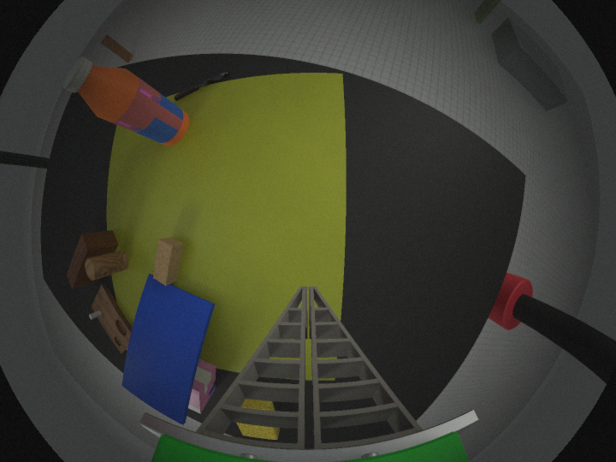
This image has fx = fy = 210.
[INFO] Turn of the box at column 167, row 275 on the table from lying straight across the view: 69 deg
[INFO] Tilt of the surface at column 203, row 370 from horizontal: 90 deg
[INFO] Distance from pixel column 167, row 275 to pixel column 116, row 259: 4 in
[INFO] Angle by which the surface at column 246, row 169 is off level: 0 deg
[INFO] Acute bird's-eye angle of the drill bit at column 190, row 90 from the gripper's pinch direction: 14 deg
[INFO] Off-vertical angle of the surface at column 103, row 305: 90 deg
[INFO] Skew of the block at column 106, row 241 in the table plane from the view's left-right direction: 36 deg
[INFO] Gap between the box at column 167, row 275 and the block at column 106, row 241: 4 in
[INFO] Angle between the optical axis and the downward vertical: 5 deg
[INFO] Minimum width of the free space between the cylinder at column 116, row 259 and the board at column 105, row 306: 3 in
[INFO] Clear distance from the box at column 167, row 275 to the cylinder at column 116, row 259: 3 in
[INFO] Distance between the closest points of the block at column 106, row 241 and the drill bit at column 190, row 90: 9 in
